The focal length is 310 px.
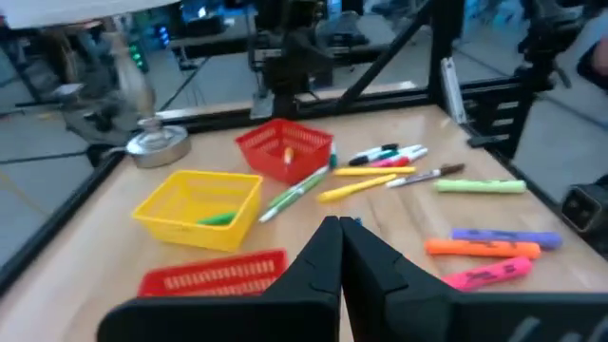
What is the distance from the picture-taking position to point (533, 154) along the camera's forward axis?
2.02 m

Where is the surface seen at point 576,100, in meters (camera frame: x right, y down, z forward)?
(2.300, -0.631, 2.595)

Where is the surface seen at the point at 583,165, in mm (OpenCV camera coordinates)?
(1692, -52, 1856)

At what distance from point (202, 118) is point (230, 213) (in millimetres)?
405

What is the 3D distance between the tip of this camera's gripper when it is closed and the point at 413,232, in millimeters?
339

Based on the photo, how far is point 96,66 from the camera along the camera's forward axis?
12.835ft

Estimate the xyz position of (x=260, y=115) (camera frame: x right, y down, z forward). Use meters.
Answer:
(-0.112, -0.145, 0.758)

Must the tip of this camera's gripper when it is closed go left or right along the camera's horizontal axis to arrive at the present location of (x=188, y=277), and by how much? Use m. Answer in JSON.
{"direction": "left", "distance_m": 0.139}

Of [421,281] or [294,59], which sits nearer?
[421,281]

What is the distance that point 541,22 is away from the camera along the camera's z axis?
0.68 meters

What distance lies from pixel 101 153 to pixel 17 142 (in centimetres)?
318.0

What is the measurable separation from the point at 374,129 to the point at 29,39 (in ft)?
15.50

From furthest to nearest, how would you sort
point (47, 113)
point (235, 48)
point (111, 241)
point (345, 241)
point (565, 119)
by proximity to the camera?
point (47, 113) > point (565, 119) > point (235, 48) > point (111, 241) > point (345, 241)

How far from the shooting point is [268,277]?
342mm

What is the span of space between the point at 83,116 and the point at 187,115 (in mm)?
2261

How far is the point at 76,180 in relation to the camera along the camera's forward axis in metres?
2.20

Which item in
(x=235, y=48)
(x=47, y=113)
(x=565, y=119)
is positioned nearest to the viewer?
(x=235, y=48)

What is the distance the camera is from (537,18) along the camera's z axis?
68.8 centimetres

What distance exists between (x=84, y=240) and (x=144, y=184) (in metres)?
0.15

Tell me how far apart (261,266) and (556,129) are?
8.913 ft

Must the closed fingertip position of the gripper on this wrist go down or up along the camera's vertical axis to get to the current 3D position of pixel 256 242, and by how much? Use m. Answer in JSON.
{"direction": "down", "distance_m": 0.076}

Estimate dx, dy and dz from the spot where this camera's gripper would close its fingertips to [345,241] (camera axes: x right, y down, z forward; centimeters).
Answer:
(0.1, -0.1, -2.5)

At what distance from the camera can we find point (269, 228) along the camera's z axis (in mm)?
451

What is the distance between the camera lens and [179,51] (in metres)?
1.10

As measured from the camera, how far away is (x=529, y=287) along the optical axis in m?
0.33

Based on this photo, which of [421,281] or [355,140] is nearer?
[421,281]

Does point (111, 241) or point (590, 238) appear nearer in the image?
point (590, 238)
